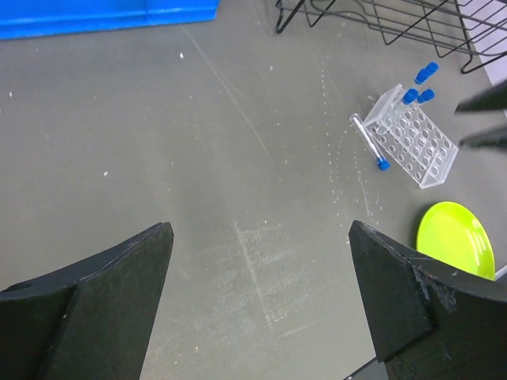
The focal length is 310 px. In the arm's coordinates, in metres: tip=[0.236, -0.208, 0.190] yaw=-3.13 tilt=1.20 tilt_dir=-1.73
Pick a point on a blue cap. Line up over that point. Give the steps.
Blue cap: pixel (410, 95)
Spot straight below the gripper: (190, 258)
Error right in the image ~ 0.223 m
Error up in the image ~ 0.184 m
Image right, in the arm's axes = (cos(yaw), sin(yaw)) = (cos(-3.13), sin(-3.13)) = (-1.000, -0.012)
Image up, in the arm's axes = (-sin(yaw), cos(yaw)) = (0.012, -1.000)
Move = error right * image right + error up * image up = 0.223 * (-1.000, -0.012) + 0.184 * (0.012, -1.000) = (-0.221, -0.187) m
Goal = tip + move = (0.236, -0.208) + (-0.221, -0.187) = (0.015, -0.395) m
Length of the move = sqrt((-0.221)**2 + (-0.187)**2) = 0.289 m
Lined up before moving (within 0.02 m)? 0.289 >= 0.02, so no
